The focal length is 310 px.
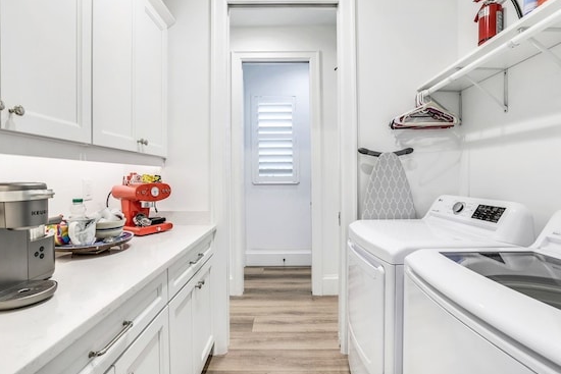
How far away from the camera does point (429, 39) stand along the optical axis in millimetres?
2012

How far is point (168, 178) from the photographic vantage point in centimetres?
206

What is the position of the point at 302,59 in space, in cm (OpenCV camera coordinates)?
(22, -128, 306)

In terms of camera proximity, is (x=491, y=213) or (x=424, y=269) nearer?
(x=424, y=269)

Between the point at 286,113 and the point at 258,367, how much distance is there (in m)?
2.76

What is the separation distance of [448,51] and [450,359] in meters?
1.93

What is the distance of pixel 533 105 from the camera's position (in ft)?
4.65

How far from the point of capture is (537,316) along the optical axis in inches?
24.8

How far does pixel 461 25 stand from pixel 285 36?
1.64 m

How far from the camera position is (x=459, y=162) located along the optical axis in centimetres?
201

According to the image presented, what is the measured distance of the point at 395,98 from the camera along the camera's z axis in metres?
2.02

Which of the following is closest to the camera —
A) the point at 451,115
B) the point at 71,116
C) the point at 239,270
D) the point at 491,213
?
the point at 71,116

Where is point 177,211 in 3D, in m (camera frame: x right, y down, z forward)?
(-0.68, 0.16, 2.04)

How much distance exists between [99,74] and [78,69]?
13cm

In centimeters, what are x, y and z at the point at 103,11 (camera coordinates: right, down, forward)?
(-77, -76, 133)

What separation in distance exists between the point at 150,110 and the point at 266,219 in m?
2.32

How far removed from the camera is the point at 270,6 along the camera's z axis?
206cm

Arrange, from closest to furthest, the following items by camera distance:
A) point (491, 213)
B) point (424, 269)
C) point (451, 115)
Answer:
1. point (424, 269)
2. point (491, 213)
3. point (451, 115)

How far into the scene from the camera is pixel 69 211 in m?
1.47

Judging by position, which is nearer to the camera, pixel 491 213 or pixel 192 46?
pixel 491 213

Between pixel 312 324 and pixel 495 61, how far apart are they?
2.11 m

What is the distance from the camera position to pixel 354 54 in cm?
200
